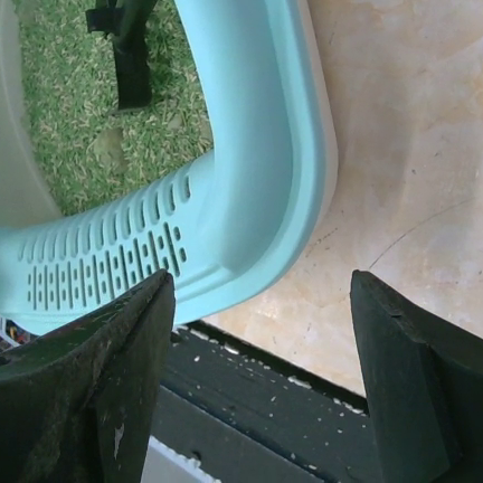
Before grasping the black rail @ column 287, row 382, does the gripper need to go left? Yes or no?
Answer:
No.
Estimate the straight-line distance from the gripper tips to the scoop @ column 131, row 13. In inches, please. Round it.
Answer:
approx 7in
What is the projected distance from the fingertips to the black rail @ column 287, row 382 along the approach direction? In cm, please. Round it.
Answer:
Roughly 4cm.
